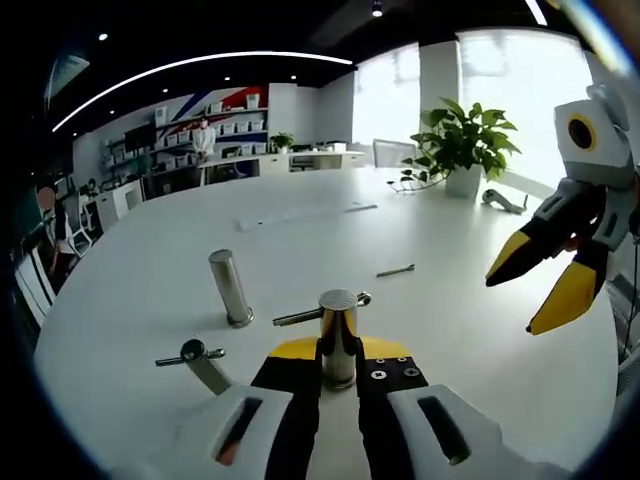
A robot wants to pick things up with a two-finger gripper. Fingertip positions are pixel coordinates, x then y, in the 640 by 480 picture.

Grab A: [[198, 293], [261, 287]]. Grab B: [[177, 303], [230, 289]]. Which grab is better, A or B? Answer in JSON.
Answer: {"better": "A", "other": "finger_hits_object"}

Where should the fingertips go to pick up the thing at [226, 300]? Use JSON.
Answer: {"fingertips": [[206, 295], [253, 281]]}

